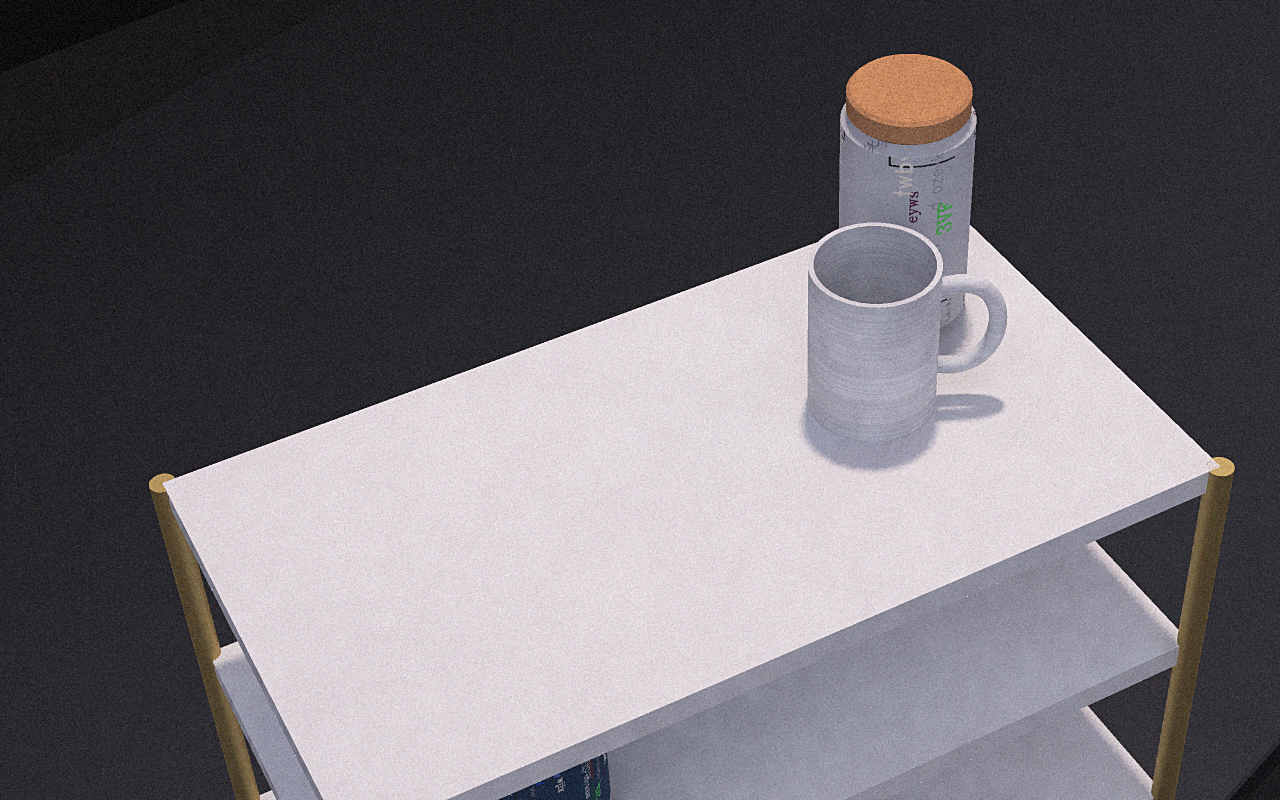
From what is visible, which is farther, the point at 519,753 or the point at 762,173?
the point at 762,173

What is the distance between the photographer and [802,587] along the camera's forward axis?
1.14 meters

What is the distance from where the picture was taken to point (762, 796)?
1.22 meters

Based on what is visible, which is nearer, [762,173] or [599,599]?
[599,599]

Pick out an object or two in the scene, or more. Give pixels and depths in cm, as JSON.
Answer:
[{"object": "mug", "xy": [886, 343], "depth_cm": 116.9}]

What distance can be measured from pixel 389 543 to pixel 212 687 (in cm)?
21.3

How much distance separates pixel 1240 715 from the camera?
4.734ft

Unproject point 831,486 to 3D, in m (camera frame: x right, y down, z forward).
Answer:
(0.102, 0.046, 1.195)

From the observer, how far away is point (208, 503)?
1209mm

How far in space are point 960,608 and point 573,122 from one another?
783 millimetres

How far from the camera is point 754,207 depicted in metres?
1.86

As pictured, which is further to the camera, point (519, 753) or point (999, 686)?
point (999, 686)

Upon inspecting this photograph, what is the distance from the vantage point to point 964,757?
4.093ft

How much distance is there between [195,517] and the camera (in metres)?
1.20

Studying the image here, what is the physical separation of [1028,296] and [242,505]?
1.525 ft

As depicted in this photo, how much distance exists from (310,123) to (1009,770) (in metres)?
0.91

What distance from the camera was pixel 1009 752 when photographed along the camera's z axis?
141.0 cm

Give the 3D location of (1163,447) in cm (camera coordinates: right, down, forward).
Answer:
(28.1, 2.6, 120.4)
